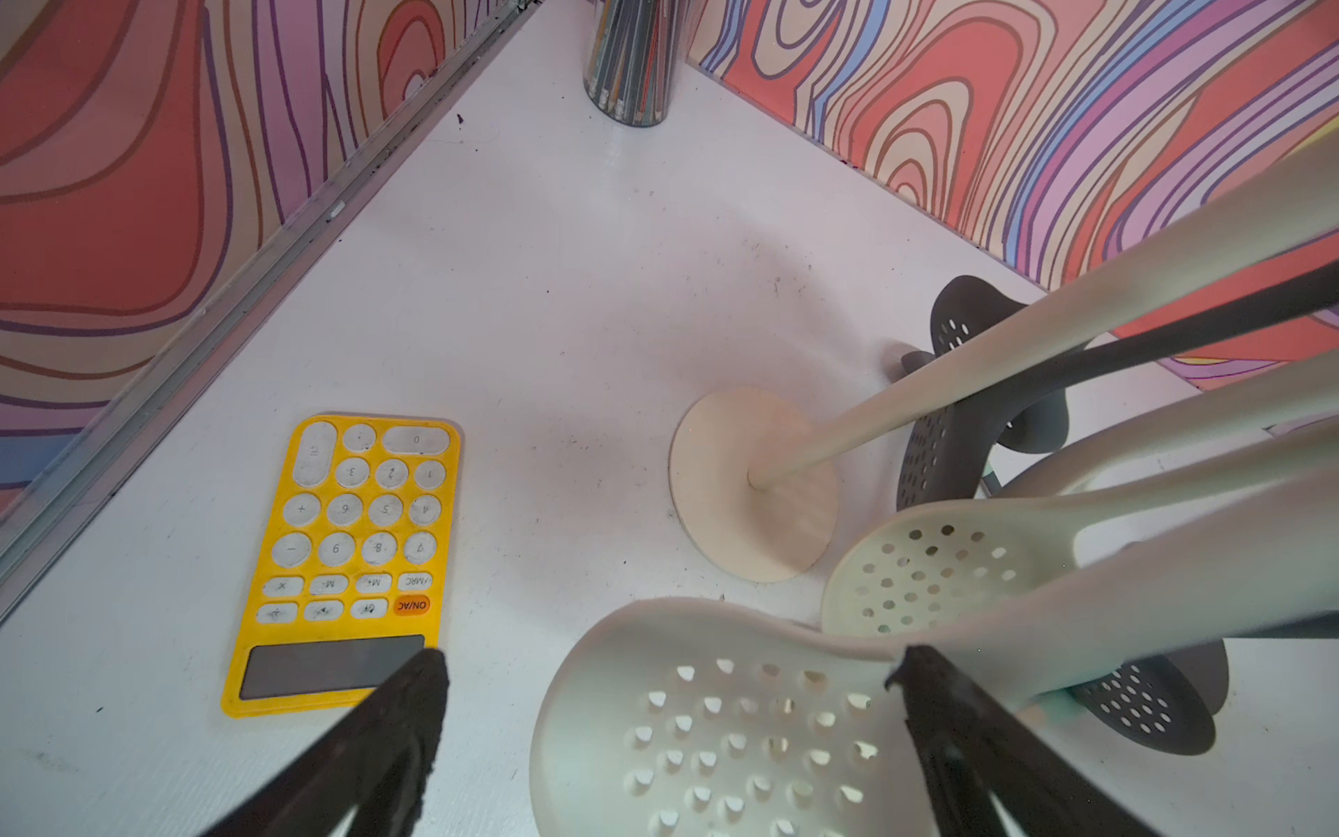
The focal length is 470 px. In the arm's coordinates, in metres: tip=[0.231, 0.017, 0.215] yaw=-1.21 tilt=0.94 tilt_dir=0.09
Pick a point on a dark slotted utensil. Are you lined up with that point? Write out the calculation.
Dark slotted utensil: pixel (955, 434)
Where the gripper would land if it went straight down: (551, 649)
Offset right in the image ≈ 0.142 m
Offset up in the image ≈ 0.080 m
Image right, in the arm's axes = (cos(yaw), sin(yaw)) = (cos(-1.21), sin(-1.21)) = (0.353, -0.936)
Image up, in the arm's axes = (-sin(yaw), cos(yaw)) = (0.936, 0.353)
Move = offset right × image right + offset up × image up = 0.142 × (0.353, -0.936) + 0.080 × (0.936, 0.353) = (0.125, -0.105) m
New position = tip + move = (0.231, 0.017) + (0.125, -0.105) = (0.356, -0.088) m
Length of the move = √(0.125² + (-0.105)²) = 0.163 m
Lined up (within 0.02 m)? 0.163 ≥ 0.02, so no
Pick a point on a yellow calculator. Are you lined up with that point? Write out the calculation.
Yellow calculator: pixel (341, 614)
Where the gripper would land if it went straight down: (551, 649)
Offset right in the image ≈ -0.105 m
Offset up in the image ≈ 0.016 m
Image right, in the arm's axes = (cos(yaw), sin(yaw)) = (cos(-1.21), sin(-1.21)) = (0.353, -0.936)
Image up, in the arm's axes = (-sin(yaw), cos(yaw)) = (0.936, 0.353)
Move = offset right × image right + offset up × image up = -0.105 × (0.353, -0.936) + 0.016 × (0.936, 0.353) = (-0.022, 0.104) m
New position = tip + move = (0.231, 0.017) + (-0.022, 0.104) = (0.209, 0.121) m
Length of the move = √((-0.022)² + 0.104²) = 0.106 m
Lined up (within 0.02 m)? 0.106 ≥ 0.02, so no
